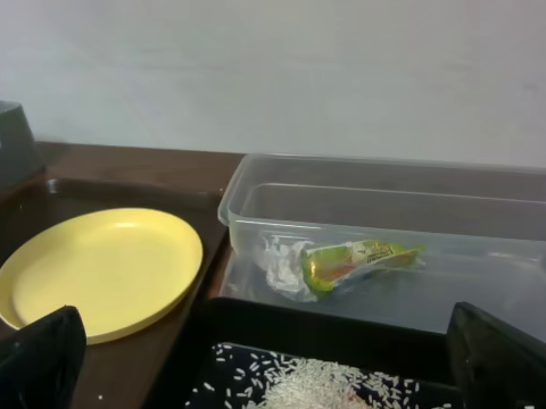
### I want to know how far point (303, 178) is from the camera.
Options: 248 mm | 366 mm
366 mm

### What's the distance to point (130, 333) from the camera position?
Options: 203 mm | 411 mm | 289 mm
289 mm

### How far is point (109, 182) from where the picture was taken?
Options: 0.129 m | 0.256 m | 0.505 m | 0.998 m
0.505 m

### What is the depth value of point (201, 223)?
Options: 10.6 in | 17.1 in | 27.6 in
17.1 in

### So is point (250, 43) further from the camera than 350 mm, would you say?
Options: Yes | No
Yes

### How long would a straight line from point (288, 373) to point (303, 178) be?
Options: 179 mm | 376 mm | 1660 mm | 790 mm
179 mm

